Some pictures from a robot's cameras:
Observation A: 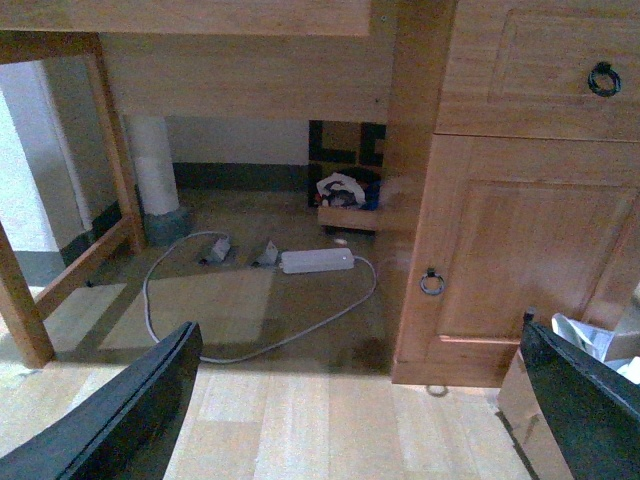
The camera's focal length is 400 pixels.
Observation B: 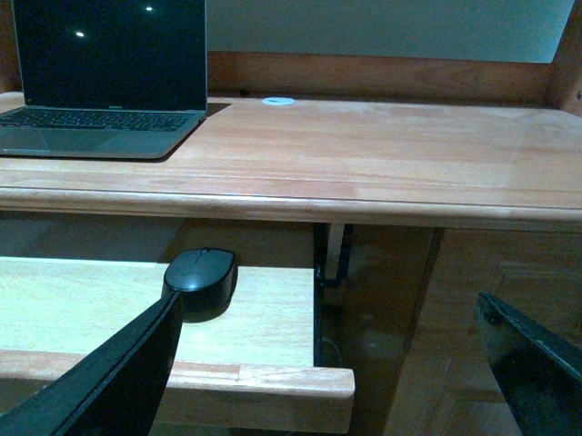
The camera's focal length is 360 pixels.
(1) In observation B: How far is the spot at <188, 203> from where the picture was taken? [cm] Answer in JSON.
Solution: {"result_cm": 31.9}
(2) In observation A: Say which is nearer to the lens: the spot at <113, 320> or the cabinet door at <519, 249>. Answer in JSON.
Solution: {"result": "cabinet door at <519, 249>"}
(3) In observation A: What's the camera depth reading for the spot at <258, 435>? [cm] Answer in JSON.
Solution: {"result_cm": 71.5}
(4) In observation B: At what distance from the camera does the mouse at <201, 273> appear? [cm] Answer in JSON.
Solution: {"result_cm": 28.7}
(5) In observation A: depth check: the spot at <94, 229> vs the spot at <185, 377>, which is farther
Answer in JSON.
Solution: {"result": "spot at <94, 229>"}
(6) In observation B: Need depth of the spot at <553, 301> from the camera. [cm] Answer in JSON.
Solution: {"result_cm": 37.5}
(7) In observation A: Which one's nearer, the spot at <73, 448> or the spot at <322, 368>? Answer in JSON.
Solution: {"result": "spot at <73, 448>"}
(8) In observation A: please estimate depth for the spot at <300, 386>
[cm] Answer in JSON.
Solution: {"result_cm": 80.9}
